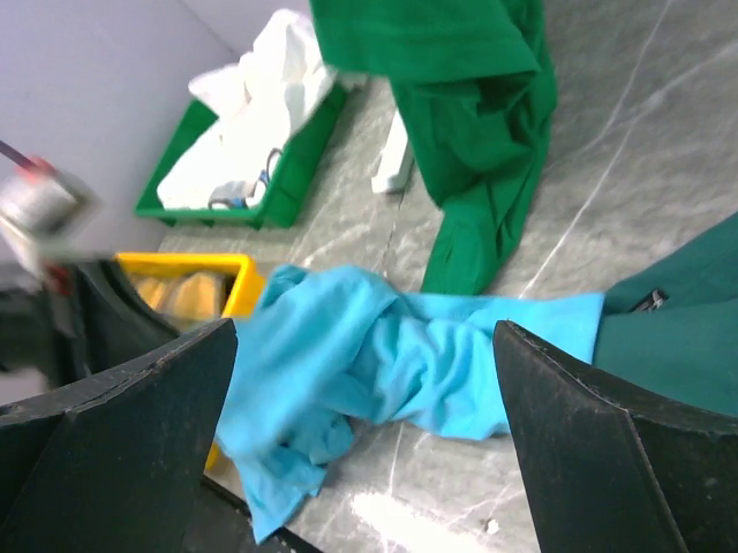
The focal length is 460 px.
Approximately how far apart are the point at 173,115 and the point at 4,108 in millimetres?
259

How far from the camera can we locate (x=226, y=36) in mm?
912

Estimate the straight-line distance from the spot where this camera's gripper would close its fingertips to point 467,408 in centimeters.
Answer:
21.9

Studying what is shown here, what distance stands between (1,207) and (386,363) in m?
0.277

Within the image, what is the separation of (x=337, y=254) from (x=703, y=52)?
1.264 ft

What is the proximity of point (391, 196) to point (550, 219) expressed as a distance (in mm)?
186

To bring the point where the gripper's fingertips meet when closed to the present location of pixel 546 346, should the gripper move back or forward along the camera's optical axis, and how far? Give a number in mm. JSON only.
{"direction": "back", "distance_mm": 33}

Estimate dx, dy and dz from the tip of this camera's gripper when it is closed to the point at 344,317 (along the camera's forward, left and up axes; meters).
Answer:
(0.212, 0.022, -0.016)

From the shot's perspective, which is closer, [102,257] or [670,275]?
[670,275]

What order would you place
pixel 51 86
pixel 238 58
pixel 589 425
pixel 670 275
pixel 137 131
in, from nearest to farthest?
pixel 589 425, pixel 670 275, pixel 51 86, pixel 137 131, pixel 238 58

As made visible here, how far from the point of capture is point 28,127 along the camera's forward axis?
682mm

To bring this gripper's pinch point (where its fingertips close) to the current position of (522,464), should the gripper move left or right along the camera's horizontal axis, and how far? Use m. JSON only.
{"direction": "right", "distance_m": 0.044}

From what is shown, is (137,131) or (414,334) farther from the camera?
(137,131)

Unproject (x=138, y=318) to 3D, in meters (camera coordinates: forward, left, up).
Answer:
(0.322, 0.171, -0.032)

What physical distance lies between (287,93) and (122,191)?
1.367 feet

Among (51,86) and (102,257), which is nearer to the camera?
(102,257)

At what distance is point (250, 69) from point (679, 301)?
0.633 meters

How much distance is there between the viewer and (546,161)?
41.3cm

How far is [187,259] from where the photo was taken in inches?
23.04

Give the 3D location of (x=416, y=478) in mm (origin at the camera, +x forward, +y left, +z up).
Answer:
(360, -31, -163)

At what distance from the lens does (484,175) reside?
0.403 meters

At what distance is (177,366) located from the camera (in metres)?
0.107

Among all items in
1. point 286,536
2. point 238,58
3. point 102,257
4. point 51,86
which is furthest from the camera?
point 238,58

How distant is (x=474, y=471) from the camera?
0.337 metres

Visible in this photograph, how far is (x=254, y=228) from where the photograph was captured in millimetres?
614

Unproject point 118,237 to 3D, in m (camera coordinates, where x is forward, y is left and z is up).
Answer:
(0.786, 0.455, 0.064)

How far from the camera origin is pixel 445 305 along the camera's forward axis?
39.0 cm
